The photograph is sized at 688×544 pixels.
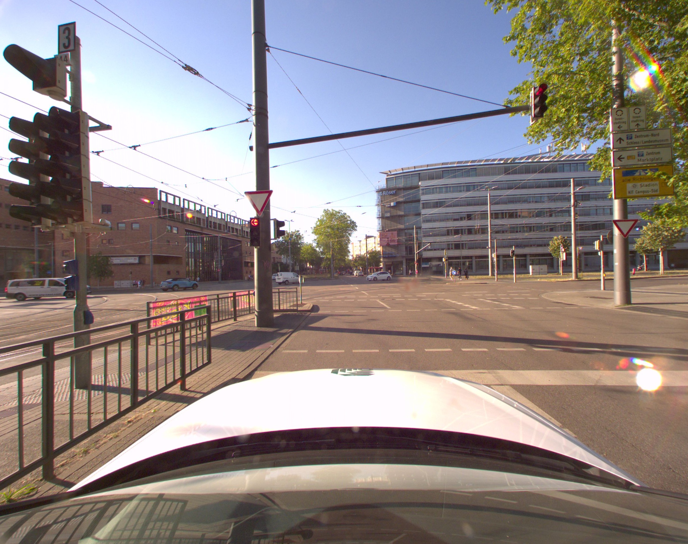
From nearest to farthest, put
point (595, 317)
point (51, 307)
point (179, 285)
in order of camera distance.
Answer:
1. point (595, 317)
2. point (51, 307)
3. point (179, 285)

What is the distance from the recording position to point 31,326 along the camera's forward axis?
9.16m

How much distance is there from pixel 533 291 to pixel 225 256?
235ft

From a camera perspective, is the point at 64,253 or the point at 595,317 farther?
the point at 64,253

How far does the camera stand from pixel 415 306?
11.1 m

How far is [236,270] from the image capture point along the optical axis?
76.5 metres

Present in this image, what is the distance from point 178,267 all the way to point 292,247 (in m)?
28.8

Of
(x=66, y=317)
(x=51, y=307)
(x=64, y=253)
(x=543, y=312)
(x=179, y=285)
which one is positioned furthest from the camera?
(x=64, y=253)

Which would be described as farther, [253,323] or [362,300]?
[362,300]

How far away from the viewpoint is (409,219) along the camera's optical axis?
6342cm

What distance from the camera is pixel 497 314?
876 centimetres

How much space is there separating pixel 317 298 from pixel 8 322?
12987mm

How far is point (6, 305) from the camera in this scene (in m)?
19.3

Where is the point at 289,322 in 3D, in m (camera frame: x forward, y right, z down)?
(7.98, -1.83, 1.59)

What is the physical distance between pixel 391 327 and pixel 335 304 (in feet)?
18.9

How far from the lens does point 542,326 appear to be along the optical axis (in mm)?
6876

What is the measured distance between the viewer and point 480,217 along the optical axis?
58.2 m

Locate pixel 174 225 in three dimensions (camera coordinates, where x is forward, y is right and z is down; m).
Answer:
(58.08, -39.36, -9.95)

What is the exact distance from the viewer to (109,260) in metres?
52.0

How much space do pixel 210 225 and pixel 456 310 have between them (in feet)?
271

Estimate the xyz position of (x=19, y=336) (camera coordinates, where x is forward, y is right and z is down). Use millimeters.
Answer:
(7565, -9684, 1911)

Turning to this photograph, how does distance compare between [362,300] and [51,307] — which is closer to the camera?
[362,300]

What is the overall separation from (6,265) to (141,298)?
200 ft
